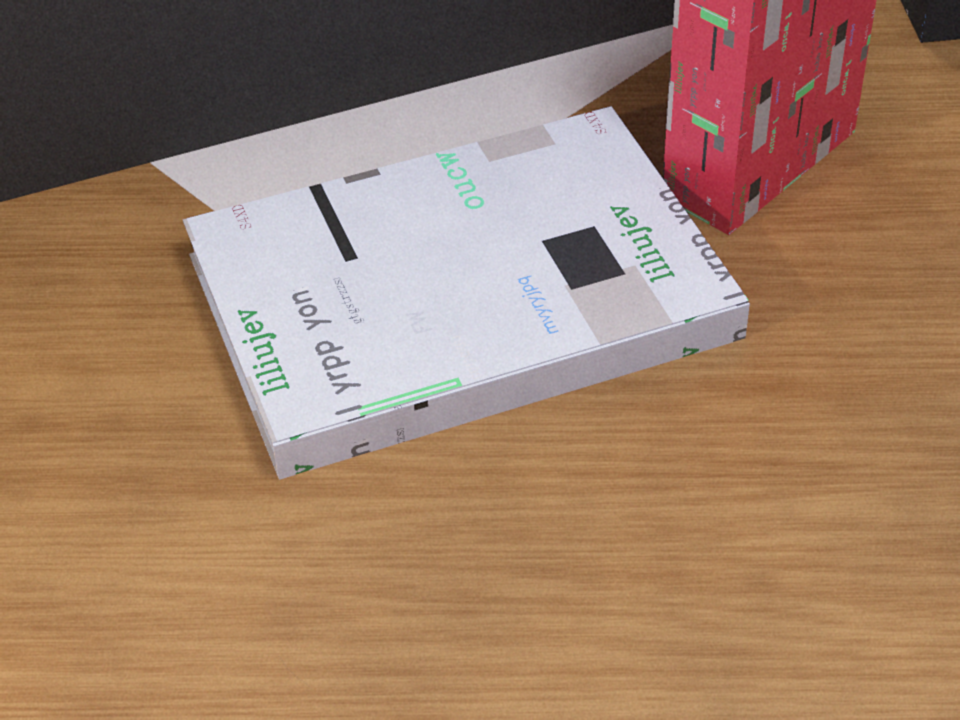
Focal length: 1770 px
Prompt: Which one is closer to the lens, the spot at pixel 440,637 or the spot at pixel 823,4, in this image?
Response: the spot at pixel 440,637

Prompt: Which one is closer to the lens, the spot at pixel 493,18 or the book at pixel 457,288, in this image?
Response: the book at pixel 457,288

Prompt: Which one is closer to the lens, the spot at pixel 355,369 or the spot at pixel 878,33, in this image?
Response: the spot at pixel 355,369

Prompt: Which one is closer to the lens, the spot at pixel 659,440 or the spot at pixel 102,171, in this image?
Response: the spot at pixel 659,440

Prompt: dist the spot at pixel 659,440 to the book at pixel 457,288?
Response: 10.0 centimeters

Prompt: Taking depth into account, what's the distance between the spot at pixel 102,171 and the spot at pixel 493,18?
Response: 18.7 centimeters

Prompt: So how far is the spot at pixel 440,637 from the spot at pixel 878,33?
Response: 39.4 centimeters

